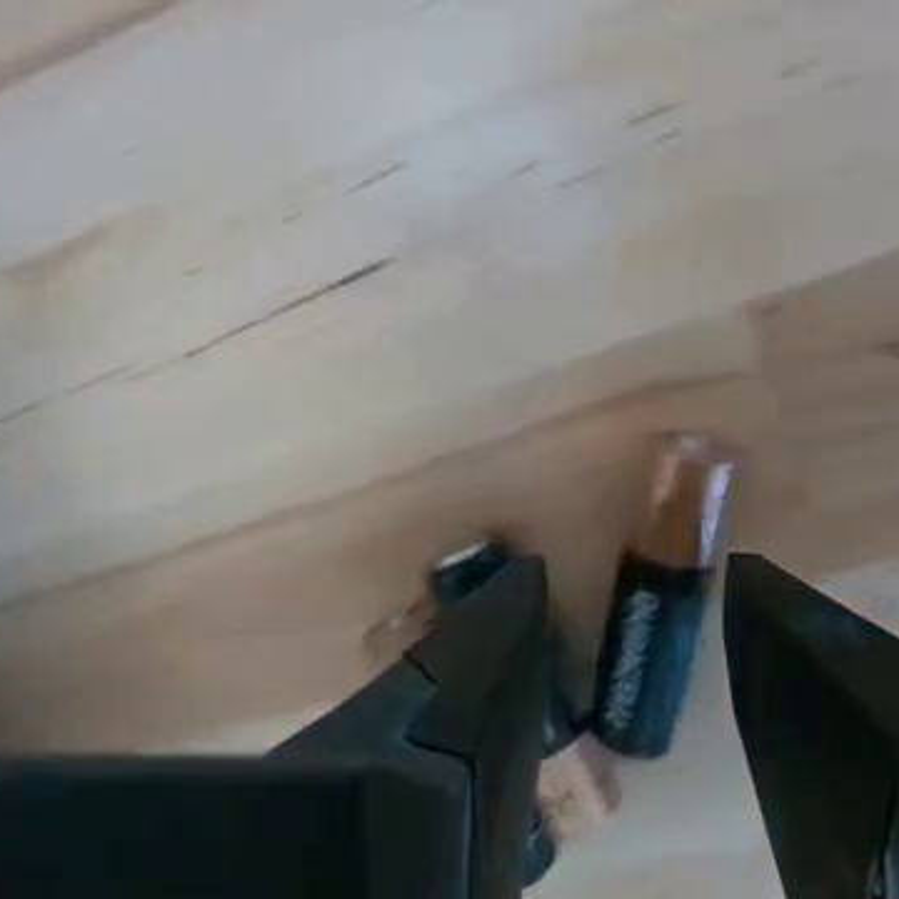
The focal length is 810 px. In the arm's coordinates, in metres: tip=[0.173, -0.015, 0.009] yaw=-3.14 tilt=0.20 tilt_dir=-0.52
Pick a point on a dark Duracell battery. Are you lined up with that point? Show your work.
Dark Duracell battery: pixel (668, 563)
Spot straight below the gripper: (636, 573)
Gap right in the picture: about 0.004 m
Gap up in the picture: about 0.002 m
Picture right, in the arm's axes = (cos(yaw), sin(yaw)) = (cos(-3.14), sin(-3.14)) = (-1.000, -0.002)
Picture up, in the arm's axes = (-sin(yaw), cos(yaw)) = (0.002, -1.000)
Move = gap right * picture right + gap up * picture up = 0.004 * (-1.000, -0.002) + 0.002 * (0.002, -1.000) = (-0.004, -0.002) m
Target = tip + move = (0.173, -0.015) + (-0.004, -0.002) = (0.169, -0.017) m
Distance to move = sqrt((-0.004)^2 + (-0.002)^2) = 0.004 m
Lined up (within 0.02 m)? 0.004 < 0.02, so yes
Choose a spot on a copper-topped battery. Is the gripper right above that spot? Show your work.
Copper-topped battery: pixel (695, 463)
Spot straight below the gripper: (636, 573)
Gap right in the picture: about 0.007 m
Gap up in the picture: about 0.015 m
Picture right, in the arm's axes = (cos(yaw), sin(yaw)) = (cos(-3.14), sin(-3.14)) = (-1.000, -0.002)
Picture up, in the arm's axes = (-sin(yaw), cos(yaw)) = (0.002, -1.000)
Move = gap right * picture right + gap up * picture up = 0.007 * (-1.000, -0.002) + 0.015 * (0.002, -1.000) = (-0.007, -0.015) m
Target = tip + move = (0.173, -0.015) + (-0.007, -0.015) = (0.166, -0.030) m
Distance to move = sqrt((-0.007)^2 + (-0.015)^2) = 0.017 m
Lined up (within 0.02 m)? 0.017 < 0.02, so yes
